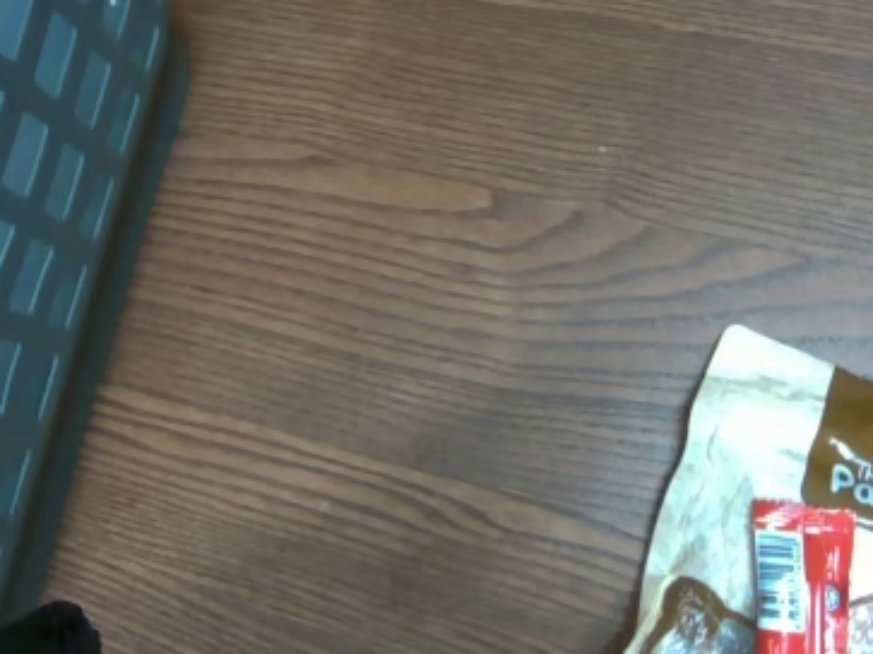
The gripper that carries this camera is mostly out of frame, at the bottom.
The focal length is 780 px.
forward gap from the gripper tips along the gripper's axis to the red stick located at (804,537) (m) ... 0.140
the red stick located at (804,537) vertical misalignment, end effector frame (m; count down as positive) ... 0.092
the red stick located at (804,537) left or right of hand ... right
